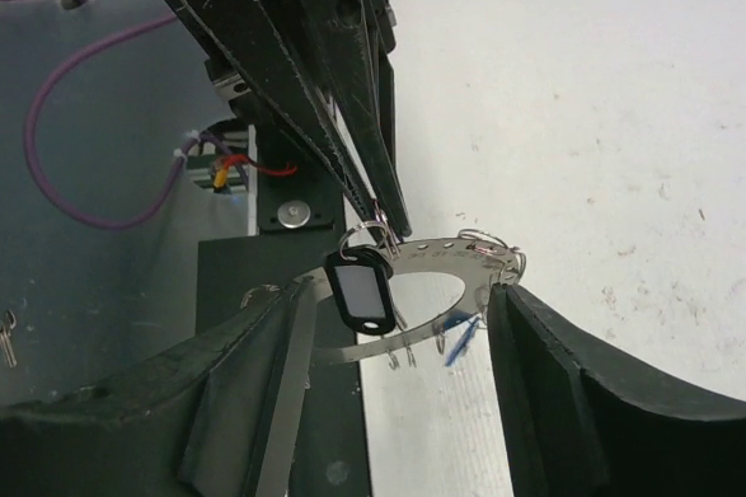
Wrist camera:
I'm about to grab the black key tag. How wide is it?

~0.8 inches.

